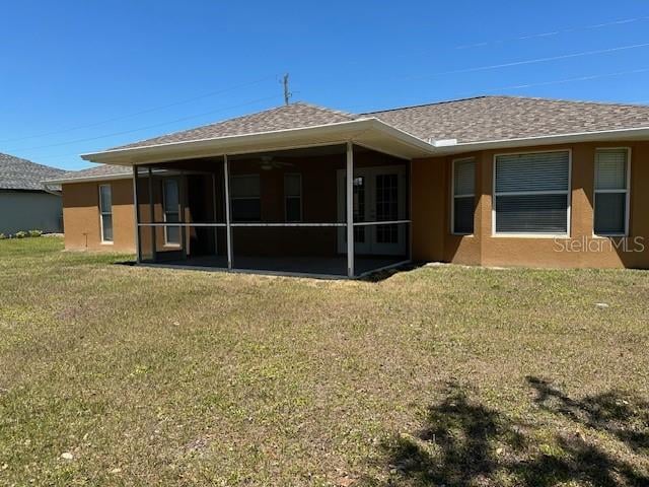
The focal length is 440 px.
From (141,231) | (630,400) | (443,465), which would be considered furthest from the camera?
(141,231)

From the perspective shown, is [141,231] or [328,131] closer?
[328,131]

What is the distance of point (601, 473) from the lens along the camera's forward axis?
2.28 m

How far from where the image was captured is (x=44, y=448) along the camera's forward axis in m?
2.59

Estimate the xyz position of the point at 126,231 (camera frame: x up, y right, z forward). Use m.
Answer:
(0.39, -6.63, 14.80)

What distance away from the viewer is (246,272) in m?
9.40

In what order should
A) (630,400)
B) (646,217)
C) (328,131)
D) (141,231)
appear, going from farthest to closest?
(141,231) > (646,217) > (328,131) > (630,400)

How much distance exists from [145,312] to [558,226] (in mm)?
7886

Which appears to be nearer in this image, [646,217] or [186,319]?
[186,319]

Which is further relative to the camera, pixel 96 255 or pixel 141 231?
pixel 96 255

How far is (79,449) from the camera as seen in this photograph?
257 centimetres

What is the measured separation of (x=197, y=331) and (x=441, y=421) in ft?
10.0

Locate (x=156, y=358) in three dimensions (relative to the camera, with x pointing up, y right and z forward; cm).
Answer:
(-106, -155, 409)

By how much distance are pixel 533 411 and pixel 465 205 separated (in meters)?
7.54

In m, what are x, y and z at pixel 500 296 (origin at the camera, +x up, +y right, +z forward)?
(-0.78, 2.59, 6.52)

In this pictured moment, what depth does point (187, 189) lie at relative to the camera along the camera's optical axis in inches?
484

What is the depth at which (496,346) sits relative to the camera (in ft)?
14.1

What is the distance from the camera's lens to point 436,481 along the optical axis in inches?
88.5

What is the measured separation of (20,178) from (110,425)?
28.6m

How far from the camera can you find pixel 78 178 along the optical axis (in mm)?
15289

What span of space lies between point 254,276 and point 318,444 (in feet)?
21.2

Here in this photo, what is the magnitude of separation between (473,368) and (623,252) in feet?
22.6

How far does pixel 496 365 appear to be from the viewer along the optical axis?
3.82 metres
